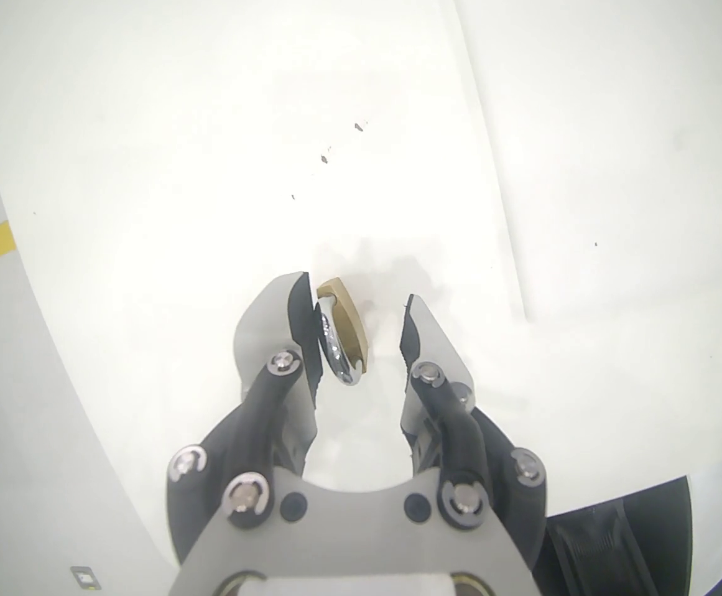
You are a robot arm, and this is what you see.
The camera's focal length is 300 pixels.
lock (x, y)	column 346, row 315
